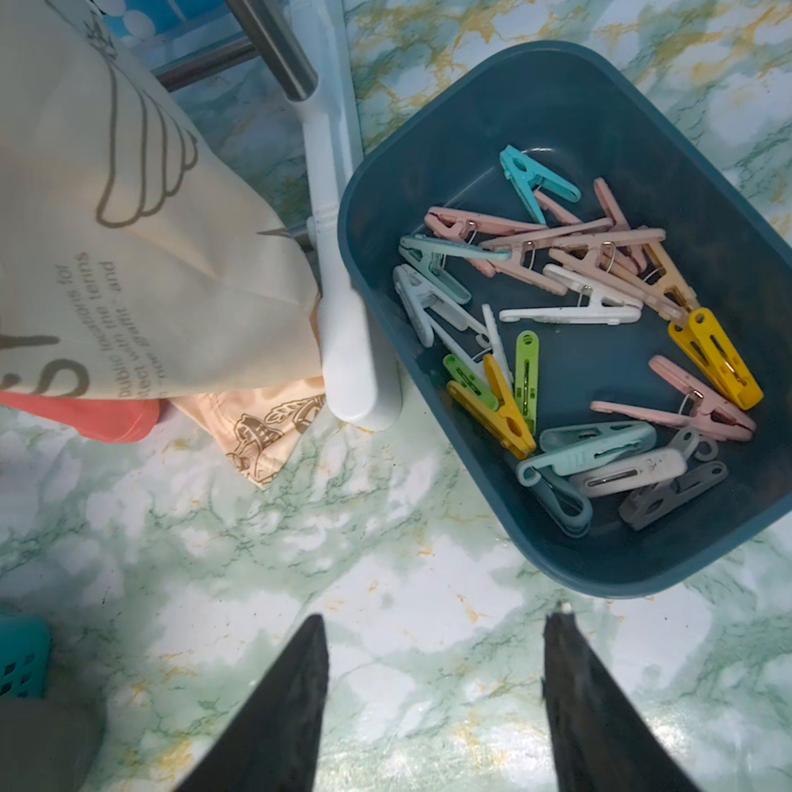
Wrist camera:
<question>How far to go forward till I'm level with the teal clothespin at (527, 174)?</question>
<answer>about 23 cm</answer>
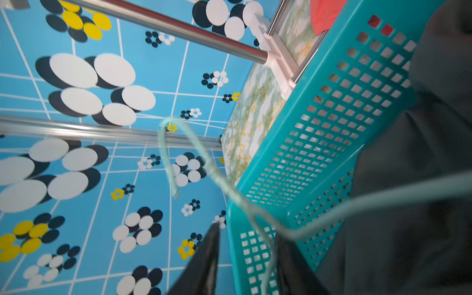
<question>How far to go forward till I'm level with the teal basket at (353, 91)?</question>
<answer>about 10 cm</answer>
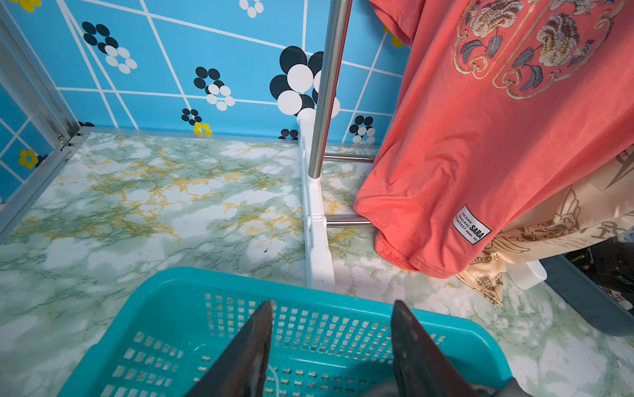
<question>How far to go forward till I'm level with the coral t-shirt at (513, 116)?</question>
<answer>about 23 cm</answer>
